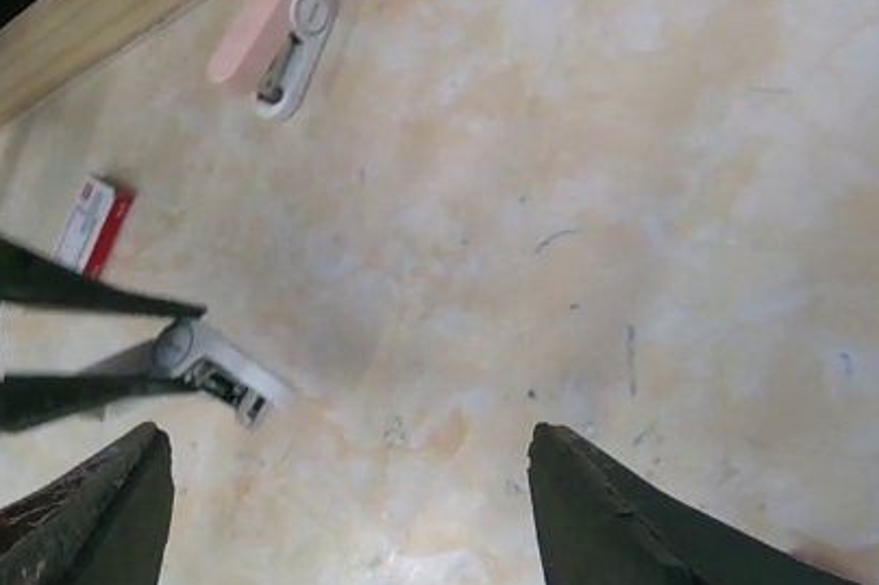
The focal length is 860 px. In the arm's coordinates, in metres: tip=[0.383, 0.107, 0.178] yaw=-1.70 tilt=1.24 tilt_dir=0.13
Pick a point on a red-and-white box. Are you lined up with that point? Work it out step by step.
Red-and-white box: pixel (105, 203)
Spot straight below the gripper: (661, 503)
Gap right in the picture ≈ -0.293 m
Gap up in the picture ≈ 0.178 m
Picture right, in the arm's axes = (cos(yaw), sin(yaw)) = (cos(-1.70), sin(-1.70)) = (-0.129, -0.992)
Picture up, in the arm's axes = (-sin(yaw), cos(yaw)) = (0.992, -0.129)
Move = gap right · picture right + gap up · picture up = -0.293 · (-0.129, -0.992) + 0.178 · (0.992, -0.129) = (0.214, 0.268) m
New position = tip + move = (0.383, 0.107) + (0.214, 0.268) = (0.597, 0.375) m
Distance to move = √(0.214² + 0.268²) = 0.343 m
Lined up (within 0.02 m)? 0.343 ≥ 0.02, so no
